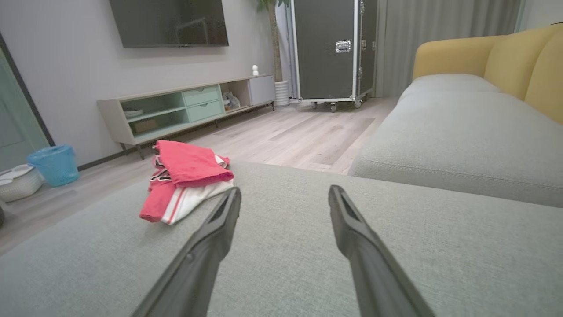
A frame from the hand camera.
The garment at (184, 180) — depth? Maybe 0.35 m.
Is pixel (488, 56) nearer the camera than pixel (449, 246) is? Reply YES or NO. NO
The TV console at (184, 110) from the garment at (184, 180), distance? They're about 1.97 m apart.
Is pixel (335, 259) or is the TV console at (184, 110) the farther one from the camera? It would be the TV console at (184, 110).
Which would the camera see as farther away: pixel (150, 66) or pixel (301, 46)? That's pixel (301, 46).
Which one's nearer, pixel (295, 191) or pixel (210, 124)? Pixel (295, 191) is in front.
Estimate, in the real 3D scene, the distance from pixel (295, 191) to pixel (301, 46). 2.60 m or so.
